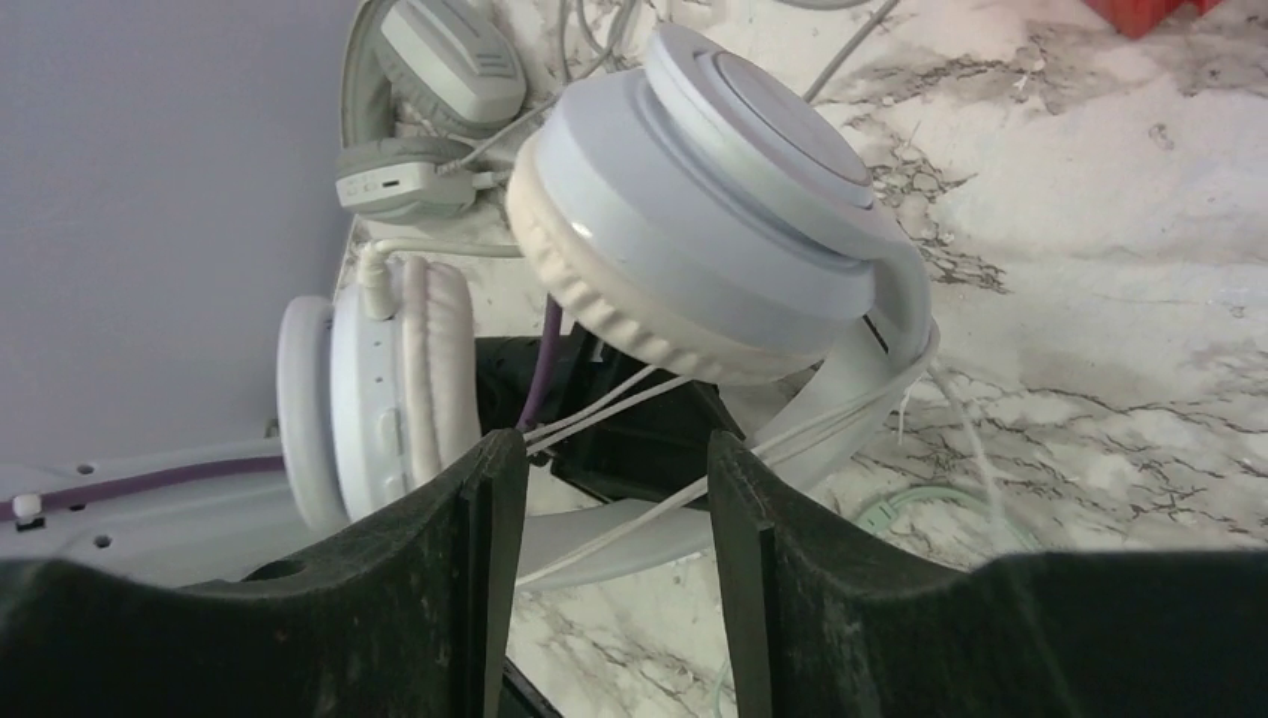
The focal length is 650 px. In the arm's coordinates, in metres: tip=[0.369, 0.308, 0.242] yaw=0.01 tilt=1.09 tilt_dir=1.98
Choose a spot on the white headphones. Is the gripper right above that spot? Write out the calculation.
White headphones: at (711, 240)
Where the gripper would land: (891, 428)
Gap right in the image ≈ 0.038 m, after correcting for the viewing angle (in raw pixels, the point is left of the landing spot)
Gap up in the image ≈ 0.037 m
Image right, in the arm's axes = (cos(yaw), sin(yaw)) = (cos(0.01), sin(0.01)) = (1.000, 0.010)
Image up, in the arm's axes = (-sin(yaw), cos(yaw)) = (-0.010, 1.000)
Move = gap right × image right + gap up × image up = 0.038 × (1.000, 0.010) + 0.037 × (-0.010, 1.000) = (0.038, 0.037) m
Target = tip + move = (0.369, 0.308) + (0.038, 0.037) = (0.407, 0.345) m
Length of the move = √(0.038² + 0.037²) = 0.053 m
Lined up (within 0.02 m)? 0.053 ≥ 0.02, so no
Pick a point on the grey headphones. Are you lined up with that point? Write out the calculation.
Grey headphones: at (429, 51)
Where the gripper would land: (891, 428)
Gap right in the image ≈ -0.260 m
Gap up in the image ≈ 0.250 m
Image right, in the arm's axes = (cos(yaw), sin(yaw)) = (cos(0.01), sin(0.01)) = (1.000, 0.010)
Image up, in the arm's axes = (-sin(yaw), cos(yaw)) = (-0.010, 1.000)
Move = gap right × image right + gap up × image up = -0.260 × (1.000, 0.010) + 0.250 × (-0.010, 1.000) = (-0.263, 0.247) m
Target = tip + move = (0.369, 0.308) + (-0.263, 0.247) = (0.106, 0.555) m
Length of the move = √((-0.263)² + 0.247²) = 0.361 m
Lined up (within 0.02 m)? 0.361 ≥ 0.02, so no
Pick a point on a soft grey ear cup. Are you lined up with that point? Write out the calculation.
Soft grey ear cup: at (434, 108)
Where the gripper would land: (891, 428)
Gap right in the image ≈ -0.271 m
Gap up in the image ≈ 0.219 m
Image right, in the arm's axes = (cos(yaw), sin(yaw)) = (cos(0.01), sin(0.01)) = (1.000, 0.010)
Image up, in the arm's axes = (-sin(yaw), cos(yaw)) = (-0.010, 1.000)
Move = gap right × image right + gap up × image up = -0.271 × (1.000, 0.010) + 0.219 × (-0.010, 1.000) = (-0.273, 0.216) m
Target = tip + move = (0.369, 0.308) + (-0.273, 0.216) = (0.096, 0.524) m
Length of the move = √((-0.273)² + 0.216²) = 0.348 m
Lined up (within 0.02 m)? 0.348 ≥ 0.02, so no
